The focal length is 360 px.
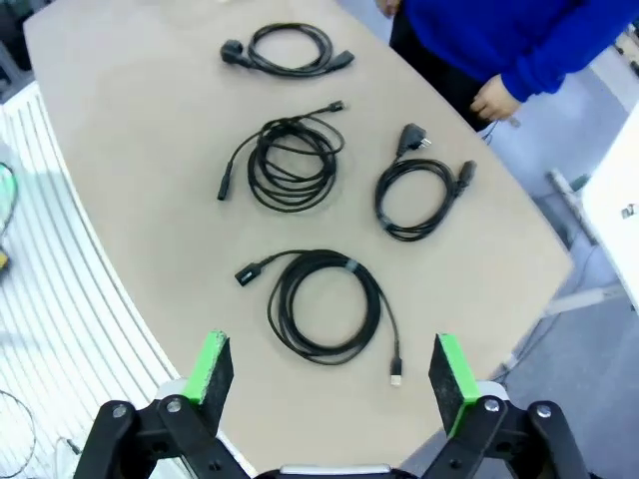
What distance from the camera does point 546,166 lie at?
67.20 inches

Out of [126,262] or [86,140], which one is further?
[86,140]

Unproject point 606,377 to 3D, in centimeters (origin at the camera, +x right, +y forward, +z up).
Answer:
(148.6, 138.9, -68.2)

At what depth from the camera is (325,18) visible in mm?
613

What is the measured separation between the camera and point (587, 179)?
155.8 centimetres

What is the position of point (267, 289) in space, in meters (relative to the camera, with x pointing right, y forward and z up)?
(-0.070, 0.459, -0.054)

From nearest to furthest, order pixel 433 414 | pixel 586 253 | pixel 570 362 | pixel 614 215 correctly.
pixel 433 414 < pixel 614 215 < pixel 570 362 < pixel 586 253

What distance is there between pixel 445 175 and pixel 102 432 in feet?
1.801

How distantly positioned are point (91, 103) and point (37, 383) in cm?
51.8

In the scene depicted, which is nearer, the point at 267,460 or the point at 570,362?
the point at 267,460

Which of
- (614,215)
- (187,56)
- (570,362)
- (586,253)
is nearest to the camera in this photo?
(187,56)

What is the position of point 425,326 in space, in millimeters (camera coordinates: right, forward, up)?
(141, 473, -108)

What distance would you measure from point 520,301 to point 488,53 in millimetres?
502

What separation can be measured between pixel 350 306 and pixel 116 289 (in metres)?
0.411

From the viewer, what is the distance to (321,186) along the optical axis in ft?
1.630

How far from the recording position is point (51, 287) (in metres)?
0.546

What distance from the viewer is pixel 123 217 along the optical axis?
458mm

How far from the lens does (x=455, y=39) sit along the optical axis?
0.652 metres

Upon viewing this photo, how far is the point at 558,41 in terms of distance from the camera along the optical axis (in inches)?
18.63

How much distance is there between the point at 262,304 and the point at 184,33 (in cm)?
51.8

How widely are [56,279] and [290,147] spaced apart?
497 mm

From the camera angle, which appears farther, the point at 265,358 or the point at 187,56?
the point at 187,56

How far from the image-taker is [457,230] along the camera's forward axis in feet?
1.707
